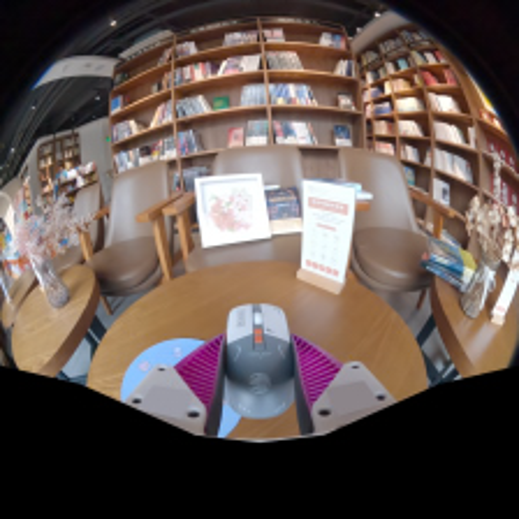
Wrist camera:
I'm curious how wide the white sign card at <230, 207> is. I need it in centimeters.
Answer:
Around 29.2 centimetres across.
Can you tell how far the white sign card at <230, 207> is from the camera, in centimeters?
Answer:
About 82.1 centimetres.
